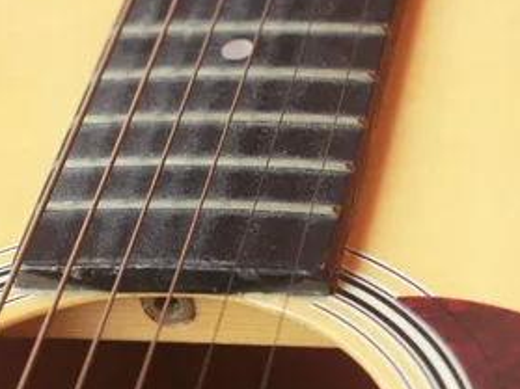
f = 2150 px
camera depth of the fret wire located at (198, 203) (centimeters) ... 41
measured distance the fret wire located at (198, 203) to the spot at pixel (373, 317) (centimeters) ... 4
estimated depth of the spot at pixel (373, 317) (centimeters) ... 40
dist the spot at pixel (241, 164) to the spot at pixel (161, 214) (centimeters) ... 2
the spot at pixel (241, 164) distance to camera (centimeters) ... 42
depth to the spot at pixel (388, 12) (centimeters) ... 44
